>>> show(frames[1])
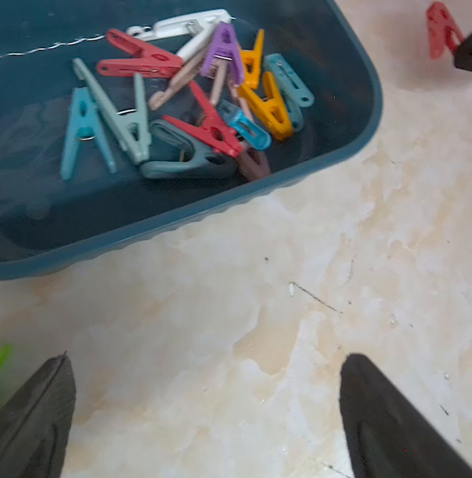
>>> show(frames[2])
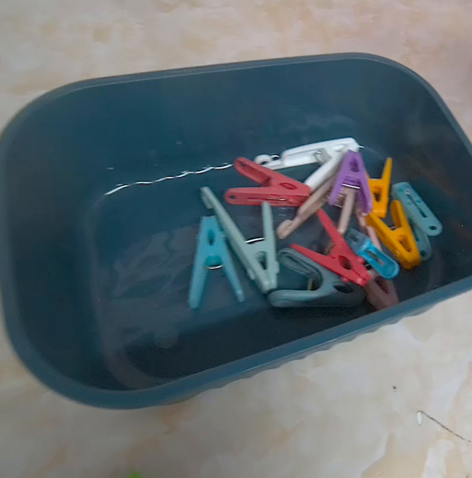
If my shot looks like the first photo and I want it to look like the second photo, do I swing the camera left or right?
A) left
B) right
A)

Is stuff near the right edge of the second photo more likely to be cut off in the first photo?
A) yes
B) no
B)

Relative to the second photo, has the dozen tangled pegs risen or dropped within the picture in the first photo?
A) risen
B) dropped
A)

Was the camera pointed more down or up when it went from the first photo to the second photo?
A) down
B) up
B)

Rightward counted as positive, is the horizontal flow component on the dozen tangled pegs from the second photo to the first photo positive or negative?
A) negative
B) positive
A)

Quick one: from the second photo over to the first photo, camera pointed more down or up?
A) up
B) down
B)

